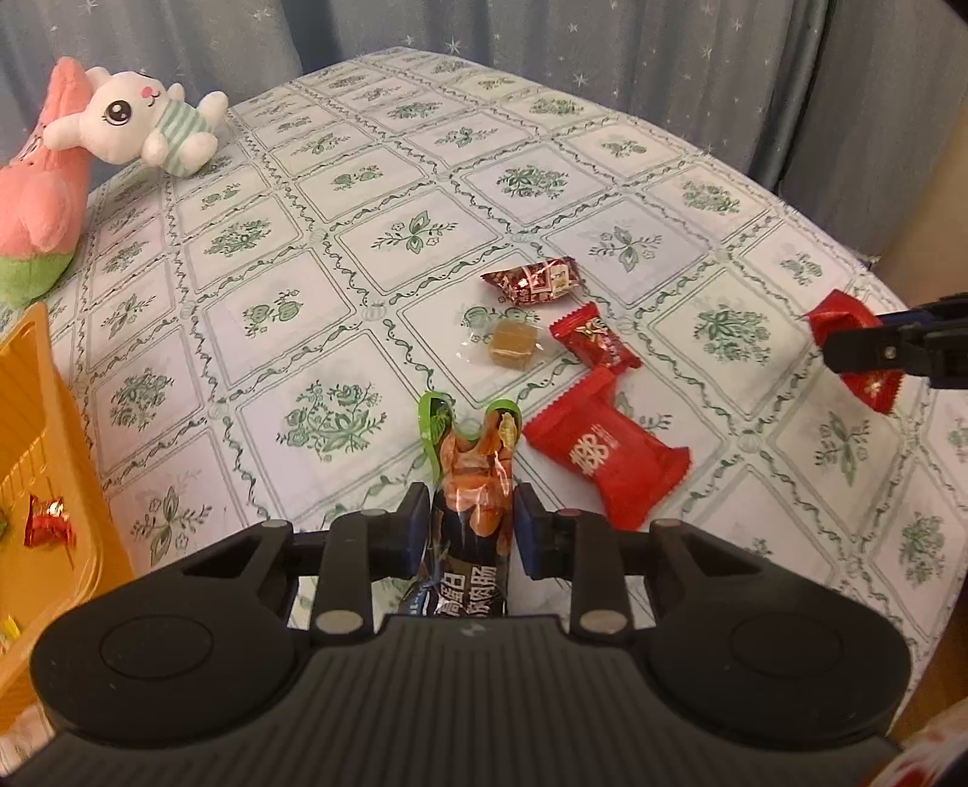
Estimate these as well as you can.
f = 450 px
more distant of the white bunny plush at 146,121 / the black-and-green sausage pack at 475,479: the white bunny plush
more distant of the dark red candy at 533,279 / the floral tablecloth at 418,224: the floral tablecloth
more distant of the big red packet at 605,461 / the small red candy at 596,345: the small red candy
the dark red candy at 533,279 real width: 0.021 m
the big red packet at 605,461–the floral tablecloth at 418,224 distance: 0.195 m
